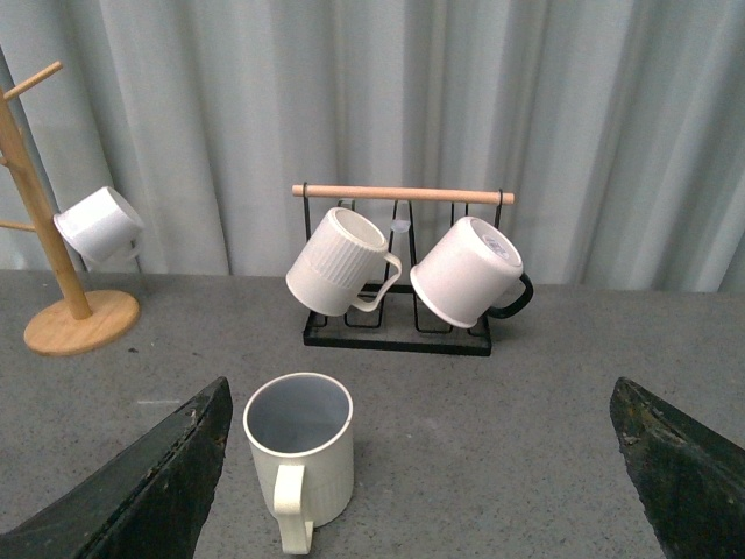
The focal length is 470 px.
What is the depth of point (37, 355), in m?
0.55
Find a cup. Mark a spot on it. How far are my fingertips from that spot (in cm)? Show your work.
Where the fingertips would meet: at (410, 389), depth ≈ 10.0 cm
Cup: at (298, 414), depth ≈ 39.4 cm
Forward = object depth - fingertip depth = 39.4 - 10.0 = 29.4 cm
Right of the fingertips ≈ -7.2 cm
Down from the fingertips ≈ 8.7 cm
Total distance = √(forward² + right² + down²) = √(29.4² + (-7.2)² + 8.7²) = 31.5 cm
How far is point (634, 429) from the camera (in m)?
0.09
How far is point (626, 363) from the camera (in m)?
0.54
